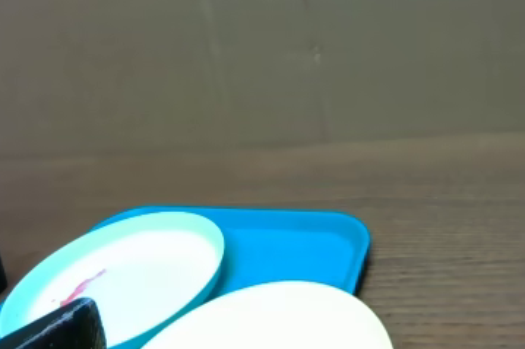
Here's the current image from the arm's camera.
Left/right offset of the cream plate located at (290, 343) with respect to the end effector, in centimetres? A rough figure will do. 3 cm to the left
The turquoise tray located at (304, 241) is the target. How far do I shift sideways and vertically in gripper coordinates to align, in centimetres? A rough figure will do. 2 cm to the left and 19 cm down
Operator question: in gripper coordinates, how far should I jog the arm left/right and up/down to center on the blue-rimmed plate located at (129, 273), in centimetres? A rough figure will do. 19 cm to the left and 21 cm down
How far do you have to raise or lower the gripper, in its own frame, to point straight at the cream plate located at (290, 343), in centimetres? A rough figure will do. 18 cm down
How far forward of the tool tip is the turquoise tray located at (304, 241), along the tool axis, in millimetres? about 292 mm
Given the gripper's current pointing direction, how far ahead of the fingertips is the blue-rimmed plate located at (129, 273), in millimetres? about 277 mm
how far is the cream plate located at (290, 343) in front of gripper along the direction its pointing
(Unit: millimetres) about 163 mm
